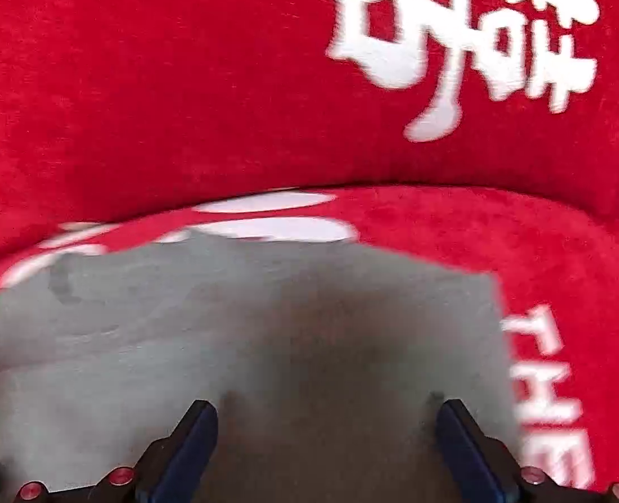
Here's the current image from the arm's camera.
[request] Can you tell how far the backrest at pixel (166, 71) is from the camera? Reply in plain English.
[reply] I'd say 18.0 cm.
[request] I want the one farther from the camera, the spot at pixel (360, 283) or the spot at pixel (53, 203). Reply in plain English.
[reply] That's the spot at pixel (53, 203).
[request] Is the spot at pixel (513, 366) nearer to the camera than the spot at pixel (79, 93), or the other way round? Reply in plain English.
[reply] The spot at pixel (513, 366) is in front.
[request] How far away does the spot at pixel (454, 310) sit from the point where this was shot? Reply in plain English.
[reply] 15.1 cm from the camera.
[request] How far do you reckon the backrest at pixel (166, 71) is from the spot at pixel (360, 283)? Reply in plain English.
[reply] Somewhere around 17.1 cm.
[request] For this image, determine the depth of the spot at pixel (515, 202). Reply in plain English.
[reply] The depth is 24.2 cm.
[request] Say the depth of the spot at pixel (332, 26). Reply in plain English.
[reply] Around 16.7 cm.
